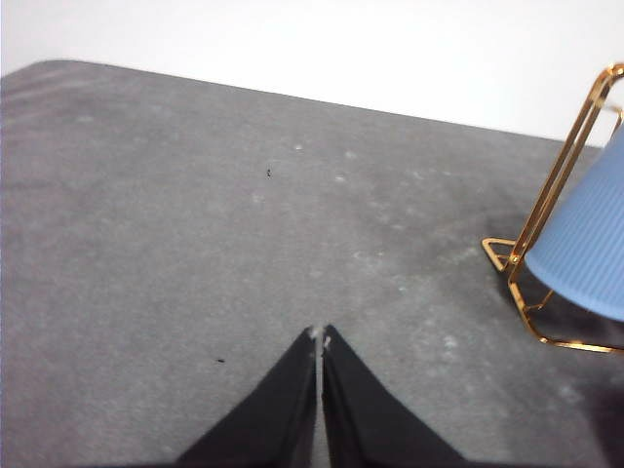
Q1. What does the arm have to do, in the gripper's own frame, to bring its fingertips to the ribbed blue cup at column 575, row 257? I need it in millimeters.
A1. 163 millimeters right, 43 millimeters down, 157 millimeters forward

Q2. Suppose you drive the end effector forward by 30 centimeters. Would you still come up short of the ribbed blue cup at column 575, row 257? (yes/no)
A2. no

